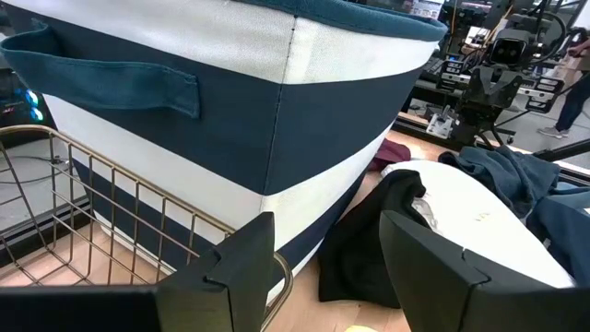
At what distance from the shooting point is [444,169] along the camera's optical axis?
469mm

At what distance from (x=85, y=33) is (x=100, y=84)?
4.7 centimetres

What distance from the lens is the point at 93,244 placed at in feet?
0.958

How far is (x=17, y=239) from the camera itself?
0.951ft

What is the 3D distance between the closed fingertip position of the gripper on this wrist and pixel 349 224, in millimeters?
253

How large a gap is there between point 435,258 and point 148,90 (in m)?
0.156

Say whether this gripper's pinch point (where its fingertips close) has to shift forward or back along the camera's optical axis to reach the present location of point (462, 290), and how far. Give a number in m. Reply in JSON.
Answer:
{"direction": "back", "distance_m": 0.049}

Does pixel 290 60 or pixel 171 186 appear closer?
pixel 290 60

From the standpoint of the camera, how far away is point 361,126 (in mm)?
220

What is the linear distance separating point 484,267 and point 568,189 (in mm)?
625

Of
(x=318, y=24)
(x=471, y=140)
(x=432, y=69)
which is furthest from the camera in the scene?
(x=432, y=69)

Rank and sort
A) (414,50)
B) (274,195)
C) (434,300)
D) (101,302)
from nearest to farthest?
(101,302)
(434,300)
(274,195)
(414,50)

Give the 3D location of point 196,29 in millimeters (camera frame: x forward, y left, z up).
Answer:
(137, 46, 64)

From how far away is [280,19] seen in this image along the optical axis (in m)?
0.119

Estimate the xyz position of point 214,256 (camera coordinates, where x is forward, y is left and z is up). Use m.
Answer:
(0.070, 0.020, -0.021)

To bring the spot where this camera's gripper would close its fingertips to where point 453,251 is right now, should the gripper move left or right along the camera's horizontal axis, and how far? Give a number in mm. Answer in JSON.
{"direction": "right", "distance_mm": 28}

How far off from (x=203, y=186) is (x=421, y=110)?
93.0 centimetres

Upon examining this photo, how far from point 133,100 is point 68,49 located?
78 mm

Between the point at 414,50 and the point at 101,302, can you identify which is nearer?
the point at 101,302

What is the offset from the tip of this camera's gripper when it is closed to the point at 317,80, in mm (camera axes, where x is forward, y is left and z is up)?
(34, 0, 61)

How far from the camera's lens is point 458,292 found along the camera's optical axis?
0.203ft

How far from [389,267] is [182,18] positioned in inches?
5.40

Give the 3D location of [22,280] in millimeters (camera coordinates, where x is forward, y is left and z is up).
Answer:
(277, 257, -104)

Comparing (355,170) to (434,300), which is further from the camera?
(355,170)

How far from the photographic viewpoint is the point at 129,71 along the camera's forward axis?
0.503ft

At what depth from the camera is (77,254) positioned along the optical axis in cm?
30.7

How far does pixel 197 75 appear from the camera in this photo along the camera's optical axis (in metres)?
0.150
